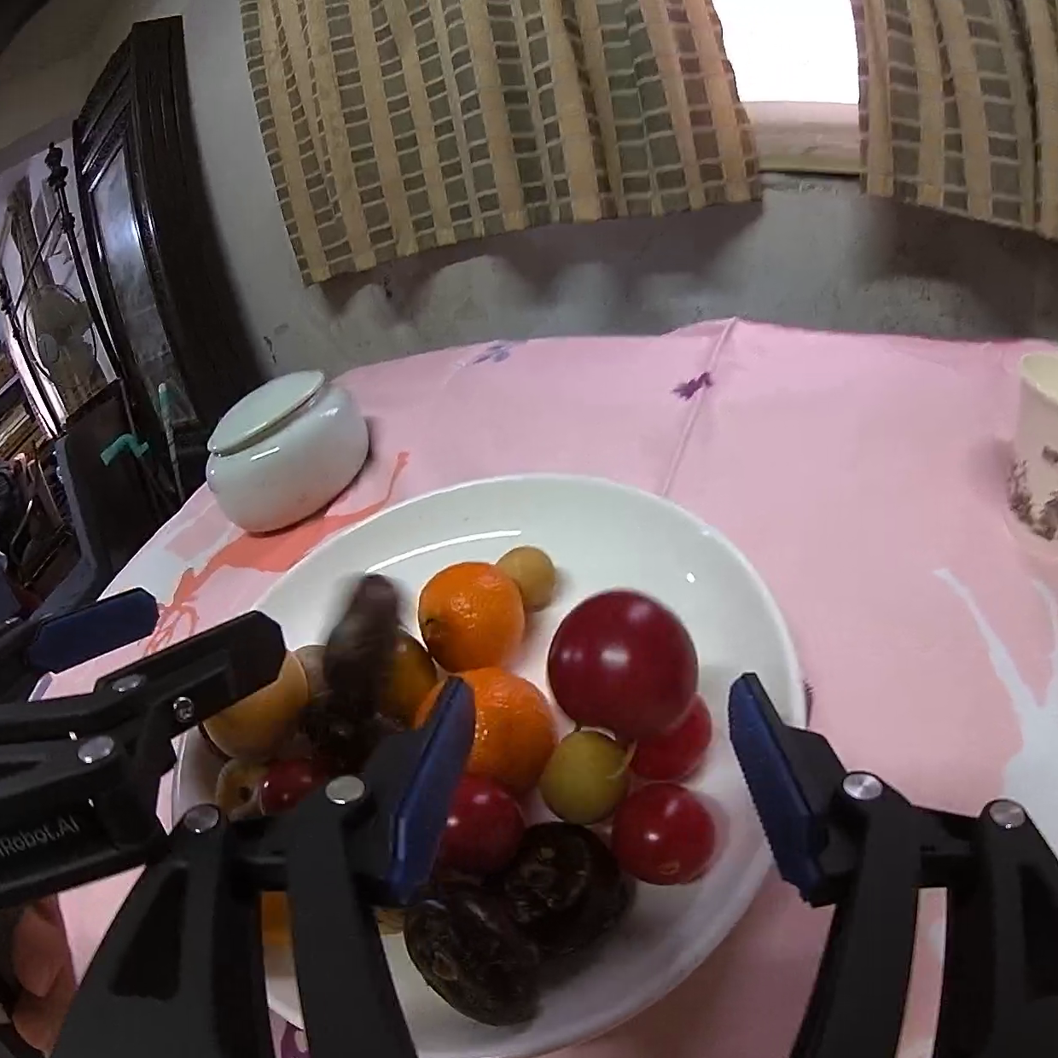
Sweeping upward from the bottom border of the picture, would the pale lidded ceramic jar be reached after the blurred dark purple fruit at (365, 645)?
yes
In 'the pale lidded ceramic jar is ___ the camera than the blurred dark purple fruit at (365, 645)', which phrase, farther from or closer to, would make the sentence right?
farther from
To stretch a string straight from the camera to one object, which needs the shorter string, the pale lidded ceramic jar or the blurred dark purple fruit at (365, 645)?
the blurred dark purple fruit
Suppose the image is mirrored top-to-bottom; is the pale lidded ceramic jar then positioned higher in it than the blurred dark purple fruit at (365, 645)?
no
